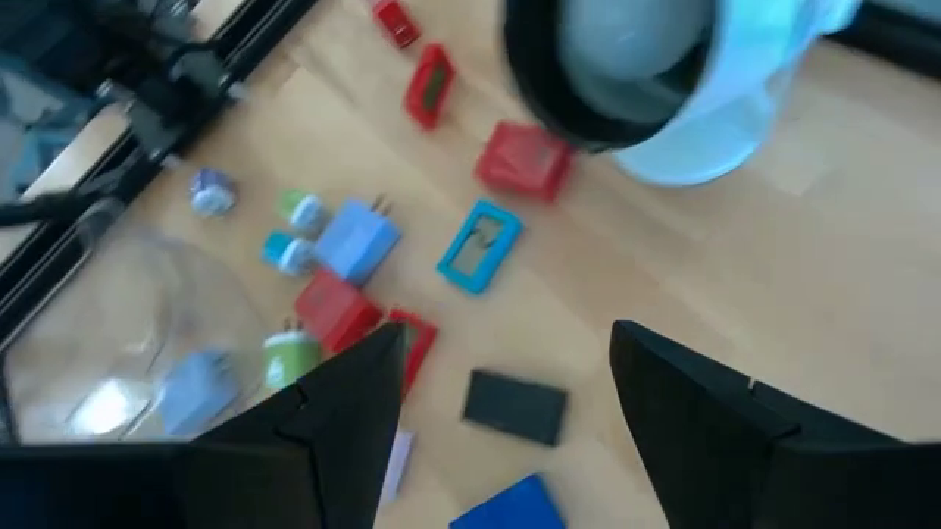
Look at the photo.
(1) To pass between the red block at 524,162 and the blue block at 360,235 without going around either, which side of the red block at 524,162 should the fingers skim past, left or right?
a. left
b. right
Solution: a
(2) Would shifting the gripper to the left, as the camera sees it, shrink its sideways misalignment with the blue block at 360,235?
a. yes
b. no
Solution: a
